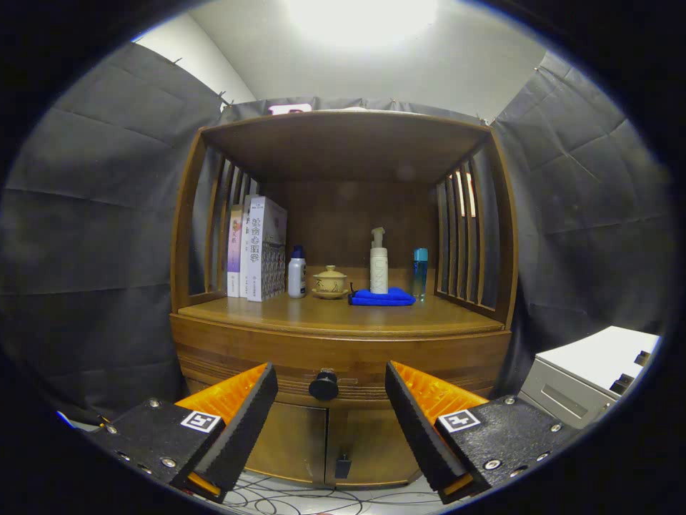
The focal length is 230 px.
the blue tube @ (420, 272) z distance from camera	22.2 in
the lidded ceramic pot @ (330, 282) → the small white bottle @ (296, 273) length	3.3 in
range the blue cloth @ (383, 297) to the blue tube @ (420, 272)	5.9 in
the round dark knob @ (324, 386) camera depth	9.5 in
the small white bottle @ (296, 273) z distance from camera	21.3 in
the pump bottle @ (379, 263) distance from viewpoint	22.6 in
